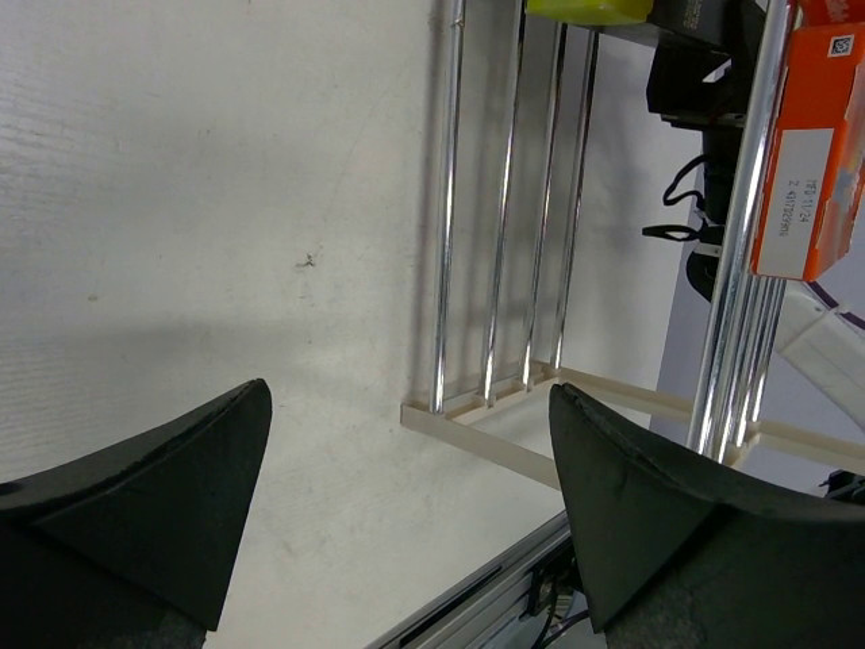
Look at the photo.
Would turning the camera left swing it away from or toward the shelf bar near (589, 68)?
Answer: away from
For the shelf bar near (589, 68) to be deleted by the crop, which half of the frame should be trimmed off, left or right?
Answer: right
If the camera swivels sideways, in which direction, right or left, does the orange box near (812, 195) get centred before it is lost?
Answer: right
